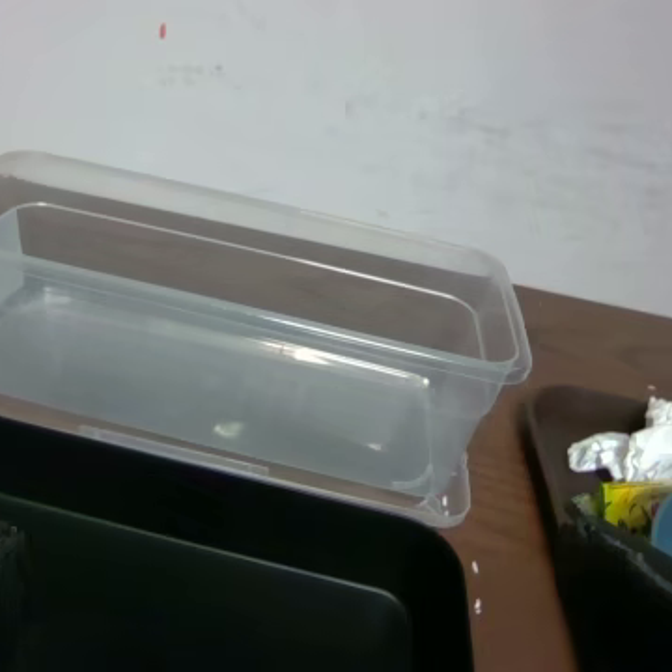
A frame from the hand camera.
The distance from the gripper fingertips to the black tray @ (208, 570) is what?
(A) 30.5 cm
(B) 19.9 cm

B

